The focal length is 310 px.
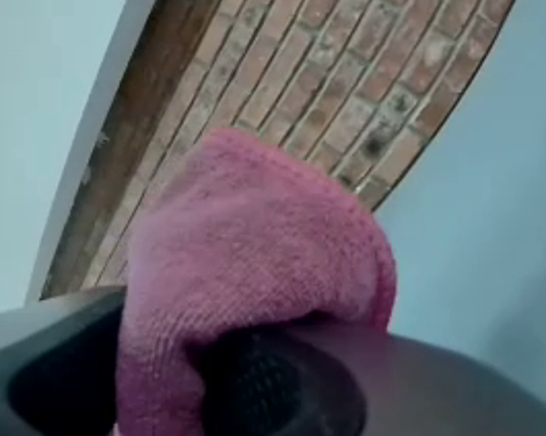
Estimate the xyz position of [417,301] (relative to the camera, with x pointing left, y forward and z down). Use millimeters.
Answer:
(-174, 393, 103)

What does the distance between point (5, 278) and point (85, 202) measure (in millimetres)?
642

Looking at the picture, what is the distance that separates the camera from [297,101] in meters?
0.62

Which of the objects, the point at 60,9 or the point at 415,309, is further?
the point at 60,9

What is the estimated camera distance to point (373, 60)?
0.56 metres

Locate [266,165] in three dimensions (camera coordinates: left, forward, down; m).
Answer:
(0.002, 0.101, -0.017)

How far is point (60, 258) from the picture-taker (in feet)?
3.46

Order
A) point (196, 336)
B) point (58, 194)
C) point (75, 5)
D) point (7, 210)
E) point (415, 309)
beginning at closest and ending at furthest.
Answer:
point (196, 336) < point (415, 309) < point (75, 5) < point (58, 194) < point (7, 210)

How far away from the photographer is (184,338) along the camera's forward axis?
0.281 feet

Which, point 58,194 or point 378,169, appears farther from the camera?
point 58,194

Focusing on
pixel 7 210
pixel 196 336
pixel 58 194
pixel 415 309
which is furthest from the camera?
pixel 7 210

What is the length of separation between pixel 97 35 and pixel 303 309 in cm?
72.3

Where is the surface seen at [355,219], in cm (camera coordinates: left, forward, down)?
(-2.5, 10.2, 0.1)

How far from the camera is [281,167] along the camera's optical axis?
0.335ft

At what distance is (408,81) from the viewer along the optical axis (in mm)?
559

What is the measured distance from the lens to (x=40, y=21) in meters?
0.55

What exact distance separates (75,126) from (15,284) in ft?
2.84

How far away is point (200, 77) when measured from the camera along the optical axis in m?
0.65

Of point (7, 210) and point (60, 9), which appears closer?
point (60, 9)

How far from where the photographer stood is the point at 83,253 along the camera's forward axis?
99.7cm

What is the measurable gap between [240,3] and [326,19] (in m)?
0.19

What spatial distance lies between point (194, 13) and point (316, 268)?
0.71m

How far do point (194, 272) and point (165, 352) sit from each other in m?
0.03
